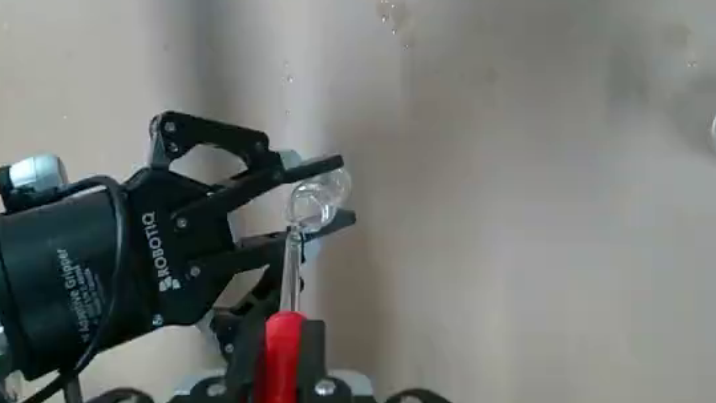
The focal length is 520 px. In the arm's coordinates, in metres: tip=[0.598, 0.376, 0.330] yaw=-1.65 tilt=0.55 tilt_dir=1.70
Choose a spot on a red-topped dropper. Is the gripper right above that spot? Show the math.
Red-topped dropper: pixel (279, 381)
Spot straight below the gripper: (505, 152)
Offset right in the image ≈ 0.013 m (measured in the arm's xy plane; from this camera angle, the point appears left of the landing spot)
Offset up in the image ≈ 0.004 m
Image right, in the arm's axes = (cos(yaw), sin(yaw)) = (cos(-1.65), sin(-1.65)) = (-0.079, -0.997)
Image up, in the arm's axes = (-sin(yaw), cos(yaw)) = (0.997, -0.079)
Move = offset right · image right + offset up · image up = 0.013 · (-0.079, -0.997) + 0.004 · (0.997, -0.079) = (0.003, -0.013) m
New position = tip + move = (0.598, 0.376) + (0.003, -0.013) = (0.601, 0.363) m
Length of the move = √(0.003² + (-0.013)²) = 0.013 m
Lined up (within 0.02 m)? 0.013 < 0.02, so yes
